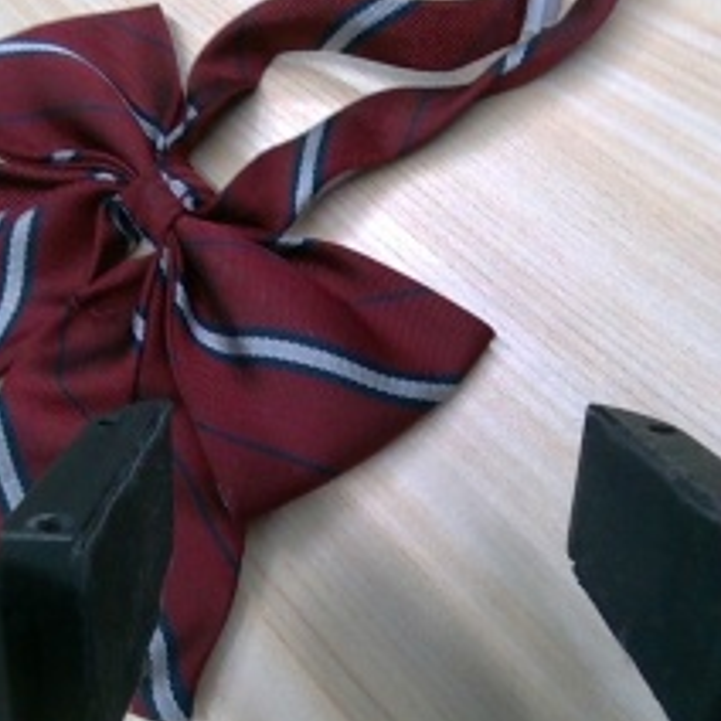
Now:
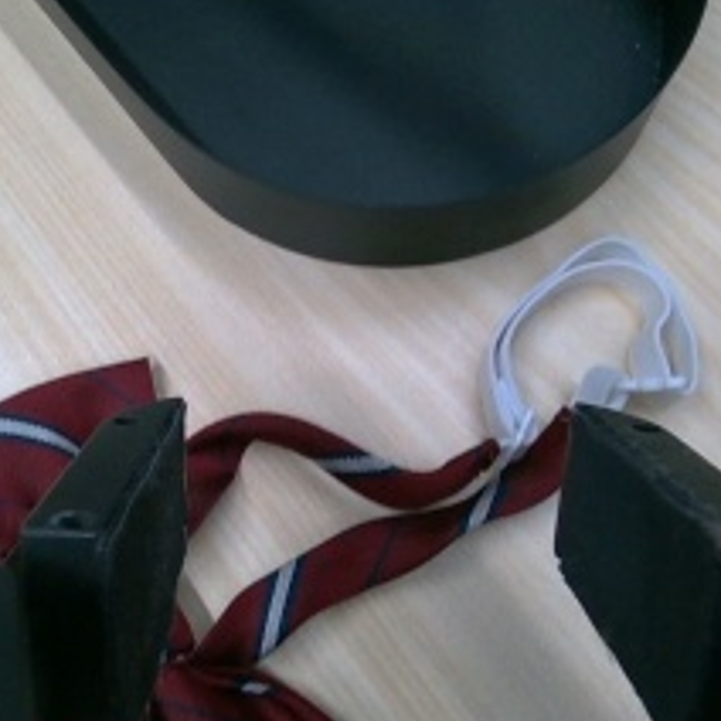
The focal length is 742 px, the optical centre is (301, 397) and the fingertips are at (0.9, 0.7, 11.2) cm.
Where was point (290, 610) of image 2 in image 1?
[320, 172]
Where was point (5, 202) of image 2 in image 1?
out of view
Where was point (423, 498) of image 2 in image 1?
[452, 49]
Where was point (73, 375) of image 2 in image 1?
[76, 19]
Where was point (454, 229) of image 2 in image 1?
out of view
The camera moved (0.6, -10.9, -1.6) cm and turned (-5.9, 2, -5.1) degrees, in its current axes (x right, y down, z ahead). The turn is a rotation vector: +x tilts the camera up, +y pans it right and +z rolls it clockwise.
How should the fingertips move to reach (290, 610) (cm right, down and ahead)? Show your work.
Match in image 1: (320, 172)
Lens distortion: small
Corrected for the turn = (320, 172) rotated by (5.9, -2, 5.1) degrees = (318, 87)
Disparity in y = 87 - 610 = -523 px
Pixels from centre = 87 - 397 = -310 px
Depth = (focal length * move down - pixels from centre * move ahead) / disparity = (742 * (-10.9) - (-310) * (-1.6)) / (-523) = (-8087.8 - 496) / (-523) = -8583.8 / (-523) = 16.4 cm
Right of the camera = (x - centre x) * depth / focal length = (290 - 301) * 16.4 / 742 = -0.2 cm
Down from the camera = (y - centre y) * depth / focal length = (610 - 397) * 16.4 / 742 = 4.7 cm
Offset = (right, down, depth) - fingertips = (-0.2, 4.7, 16.4) - (0.9, 0.7, 11.2) = (-1.1, 4.0, 5.2) cm
Would closing now pinch that exact spot? no
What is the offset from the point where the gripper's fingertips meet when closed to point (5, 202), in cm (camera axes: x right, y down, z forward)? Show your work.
Match in image 1: out of view, so can't triangulate
Depth ~ 20.8 cm
Right of the camera = (x - centre x) * depth / focal length = (5 - 301) * 20.8 / 742 = -8.3 cm
Down from the camera = (y - centre y) * depth / focal length = (202 - 397) * 20.8 / 742 = -5.5 cm
Offset = (right, down, depth) - fingertips = (-8.3, -5.5, 20.8) - (0.9, 0.7, 11.2) = (-9.2, -6.2, 9.6) cm
Would closing now pinch that exact spot? no
